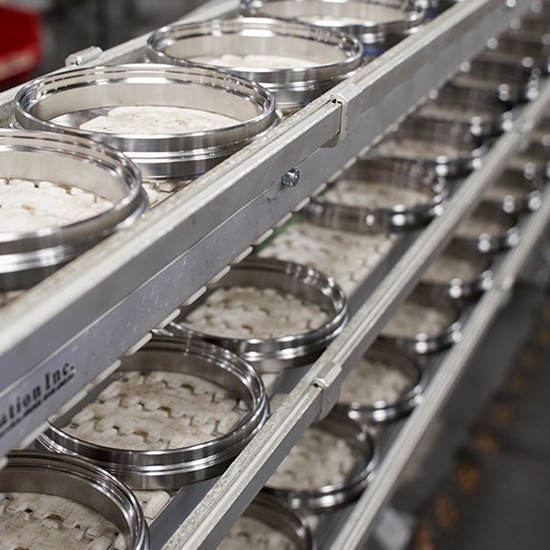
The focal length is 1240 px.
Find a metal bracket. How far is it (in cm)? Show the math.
Position in the image: (347, 110)
Endpoints: (337, 144), (353, 84)
Apparent size = √((353 - 337)² + (144 - 84)²) = 62 px
Physical size ≈ 3.8 cm
Distance from the camera = focal length · physical size / apparent size = 1240 · 3.8 / 62 = 76.0 cm
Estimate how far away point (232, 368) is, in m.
0.81
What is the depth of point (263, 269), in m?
1.00
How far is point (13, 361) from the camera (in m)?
0.51
